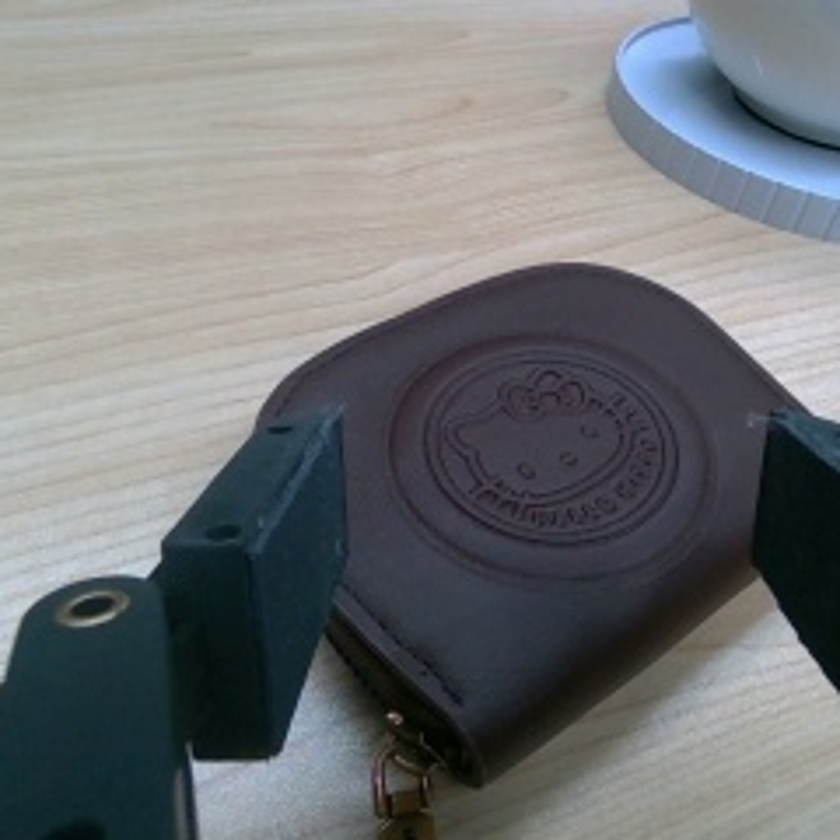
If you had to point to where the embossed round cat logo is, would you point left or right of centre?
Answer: Right
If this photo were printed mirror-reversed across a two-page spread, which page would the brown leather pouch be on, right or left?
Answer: Left
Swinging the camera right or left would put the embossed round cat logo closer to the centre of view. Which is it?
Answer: Right
